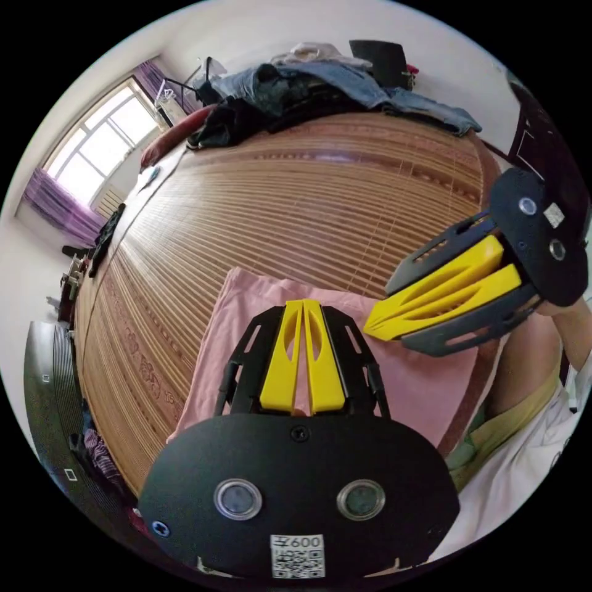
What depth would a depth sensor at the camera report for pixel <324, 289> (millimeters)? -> 246
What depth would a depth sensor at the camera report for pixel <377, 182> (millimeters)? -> 291
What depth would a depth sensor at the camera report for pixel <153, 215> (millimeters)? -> 538
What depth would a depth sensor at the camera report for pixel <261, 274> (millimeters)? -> 307
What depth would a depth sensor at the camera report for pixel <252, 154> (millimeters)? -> 443
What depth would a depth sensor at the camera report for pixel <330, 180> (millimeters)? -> 328
